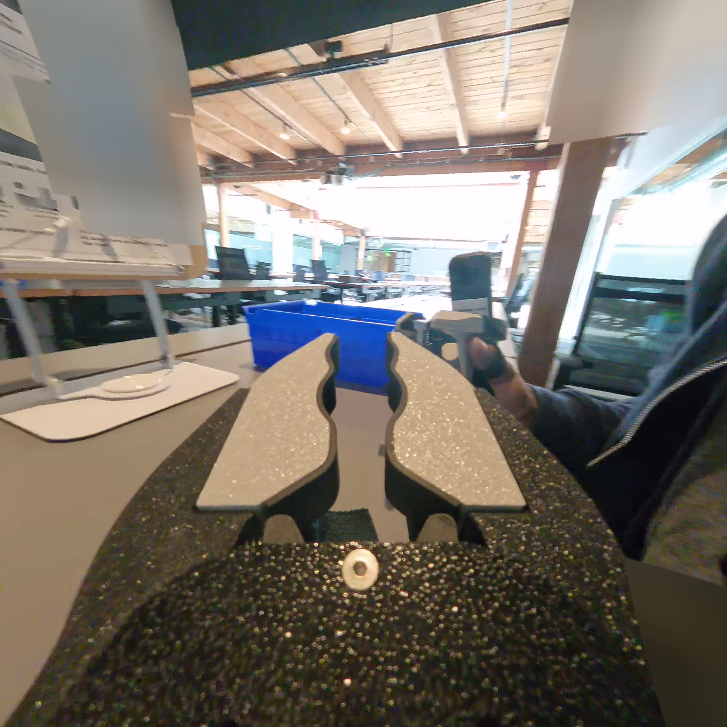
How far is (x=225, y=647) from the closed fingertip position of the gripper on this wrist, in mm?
115

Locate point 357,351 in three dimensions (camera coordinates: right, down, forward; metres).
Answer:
(-0.010, -0.018, 0.473)

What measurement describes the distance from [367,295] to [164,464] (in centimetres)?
481.6

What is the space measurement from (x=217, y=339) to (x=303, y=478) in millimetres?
720

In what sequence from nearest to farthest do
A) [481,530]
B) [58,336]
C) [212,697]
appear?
[212,697]
[481,530]
[58,336]

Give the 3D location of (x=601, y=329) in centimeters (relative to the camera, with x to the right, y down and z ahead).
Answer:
(113.0, -16.1, 144.8)

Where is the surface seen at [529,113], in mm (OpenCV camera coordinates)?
(2511, -3768, 4603)

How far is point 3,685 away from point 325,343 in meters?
0.19

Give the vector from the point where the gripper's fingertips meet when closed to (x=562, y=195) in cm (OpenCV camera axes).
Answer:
(100.0, -82.8, 138.6)

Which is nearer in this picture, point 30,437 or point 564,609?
point 564,609

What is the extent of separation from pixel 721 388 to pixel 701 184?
5.43 m

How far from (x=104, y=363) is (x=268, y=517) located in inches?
23.42

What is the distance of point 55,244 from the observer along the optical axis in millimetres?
341

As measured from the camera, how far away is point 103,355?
53.5cm

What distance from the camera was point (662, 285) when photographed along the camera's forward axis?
134.5 cm

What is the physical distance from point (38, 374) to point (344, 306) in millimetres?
478

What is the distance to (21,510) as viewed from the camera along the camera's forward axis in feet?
0.68

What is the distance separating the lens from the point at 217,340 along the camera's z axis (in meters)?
0.69

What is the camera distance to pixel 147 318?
2.18 m

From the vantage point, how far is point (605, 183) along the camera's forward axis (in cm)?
476.4

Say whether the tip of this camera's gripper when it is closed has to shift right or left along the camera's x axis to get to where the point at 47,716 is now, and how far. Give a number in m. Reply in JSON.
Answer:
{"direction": "left", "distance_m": 0.039}

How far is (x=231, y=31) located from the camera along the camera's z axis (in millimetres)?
2211

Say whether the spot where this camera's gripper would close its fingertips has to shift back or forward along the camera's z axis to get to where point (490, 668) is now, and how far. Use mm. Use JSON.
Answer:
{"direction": "back", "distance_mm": 103}

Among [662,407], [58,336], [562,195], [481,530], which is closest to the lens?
[481,530]

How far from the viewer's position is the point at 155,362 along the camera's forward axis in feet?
1.65

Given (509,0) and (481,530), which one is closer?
(481,530)

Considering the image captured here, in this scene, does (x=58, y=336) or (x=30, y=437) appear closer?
(x=30, y=437)
